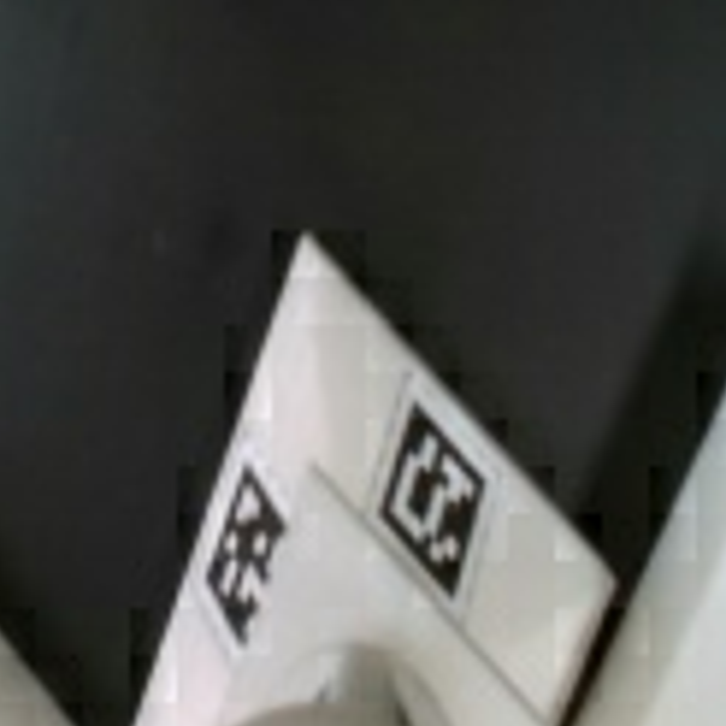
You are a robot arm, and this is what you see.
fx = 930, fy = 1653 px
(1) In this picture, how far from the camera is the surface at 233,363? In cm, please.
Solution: 22.6 cm
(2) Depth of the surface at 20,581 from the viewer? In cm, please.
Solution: 23.0 cm
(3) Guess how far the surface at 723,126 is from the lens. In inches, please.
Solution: 8.8 in
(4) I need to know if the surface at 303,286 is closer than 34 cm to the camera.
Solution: Yes
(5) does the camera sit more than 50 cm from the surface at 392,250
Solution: No
